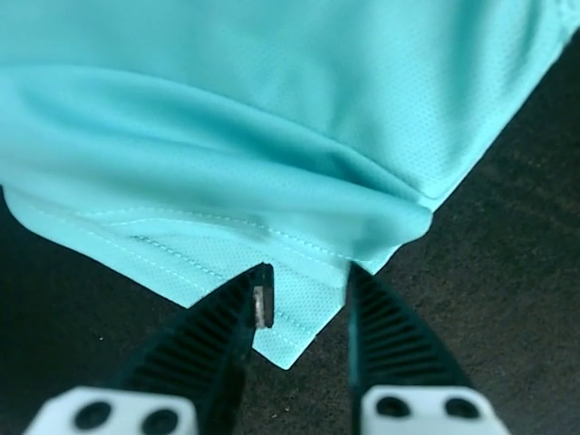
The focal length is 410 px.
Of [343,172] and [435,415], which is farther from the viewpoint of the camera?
[343,172]

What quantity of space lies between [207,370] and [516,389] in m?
0.144

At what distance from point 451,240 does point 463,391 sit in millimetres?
72

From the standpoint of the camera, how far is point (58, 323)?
158mm

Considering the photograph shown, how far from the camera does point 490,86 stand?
109mm

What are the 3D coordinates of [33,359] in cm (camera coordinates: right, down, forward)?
(-10.9, 5.7, 16.6)

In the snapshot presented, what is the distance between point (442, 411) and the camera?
75 millimetres

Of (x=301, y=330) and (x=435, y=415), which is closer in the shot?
(x=435, y=415)

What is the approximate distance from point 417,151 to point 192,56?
7.0cm

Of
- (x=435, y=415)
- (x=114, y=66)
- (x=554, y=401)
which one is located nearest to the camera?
(x=435, y=415)

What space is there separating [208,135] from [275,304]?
0.207 ft

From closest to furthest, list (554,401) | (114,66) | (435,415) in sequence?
(435,415), (114,66), (554,401)

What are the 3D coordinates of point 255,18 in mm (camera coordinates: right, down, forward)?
(-12, -55, 113)

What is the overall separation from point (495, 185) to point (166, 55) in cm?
10.9

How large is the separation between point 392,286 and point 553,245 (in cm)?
5.7

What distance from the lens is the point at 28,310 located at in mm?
156

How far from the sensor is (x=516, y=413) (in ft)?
0.582

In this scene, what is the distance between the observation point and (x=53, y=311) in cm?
15.6

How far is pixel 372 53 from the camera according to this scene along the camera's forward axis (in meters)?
0.113

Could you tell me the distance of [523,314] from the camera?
155 mm

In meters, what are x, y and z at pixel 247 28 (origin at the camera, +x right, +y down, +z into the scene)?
(-0.015, -0.053, 0.114)

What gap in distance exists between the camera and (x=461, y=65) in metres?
0.110
